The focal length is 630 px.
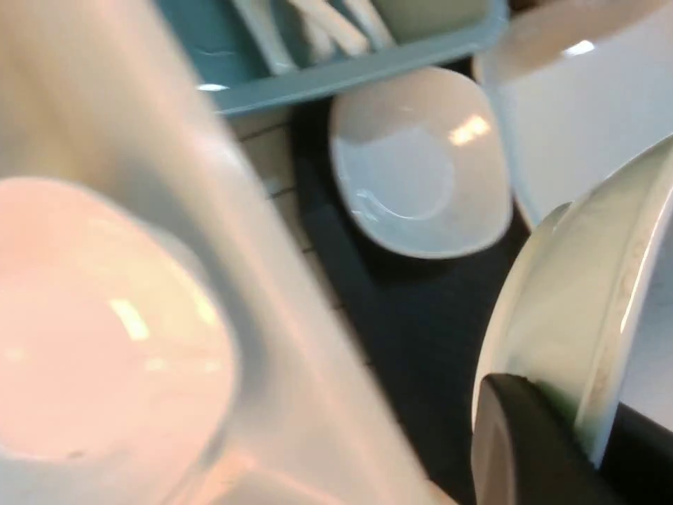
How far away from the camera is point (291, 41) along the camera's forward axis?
408 mm

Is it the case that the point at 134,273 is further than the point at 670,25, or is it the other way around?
the point at 670,25

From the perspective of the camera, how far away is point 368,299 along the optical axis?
382 mm

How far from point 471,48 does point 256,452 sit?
0.852 ft

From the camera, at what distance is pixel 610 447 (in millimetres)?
98

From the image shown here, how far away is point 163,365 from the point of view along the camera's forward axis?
0.801 feet

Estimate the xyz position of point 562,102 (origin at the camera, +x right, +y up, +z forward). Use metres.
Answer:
(0.169, 0.113, 0.491)

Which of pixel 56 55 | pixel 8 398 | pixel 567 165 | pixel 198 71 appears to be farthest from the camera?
pixel 567 165

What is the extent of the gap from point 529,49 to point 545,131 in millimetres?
62

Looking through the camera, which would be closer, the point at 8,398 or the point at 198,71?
the point at 8,398

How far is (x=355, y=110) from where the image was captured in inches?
15.88

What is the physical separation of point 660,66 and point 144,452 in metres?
0.506

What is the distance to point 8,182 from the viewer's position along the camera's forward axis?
0.209 metres

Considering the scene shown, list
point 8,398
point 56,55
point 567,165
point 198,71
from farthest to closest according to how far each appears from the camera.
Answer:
point 567,165 > point 198,71 > point 56,55 > point 8,398

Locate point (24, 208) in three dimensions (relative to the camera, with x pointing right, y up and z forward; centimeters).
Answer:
(-10.9, 1.5, 21.5)

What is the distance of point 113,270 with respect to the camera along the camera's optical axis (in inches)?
9.57

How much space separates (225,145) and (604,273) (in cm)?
16.0

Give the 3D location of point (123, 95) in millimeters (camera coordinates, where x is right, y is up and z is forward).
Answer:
(-90, 67, 264)

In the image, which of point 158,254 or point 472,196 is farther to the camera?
point 472,196

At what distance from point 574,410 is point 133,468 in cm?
17.5

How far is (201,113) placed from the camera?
235mm

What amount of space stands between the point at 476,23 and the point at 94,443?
11.89 inches

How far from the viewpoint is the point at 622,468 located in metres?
0.094
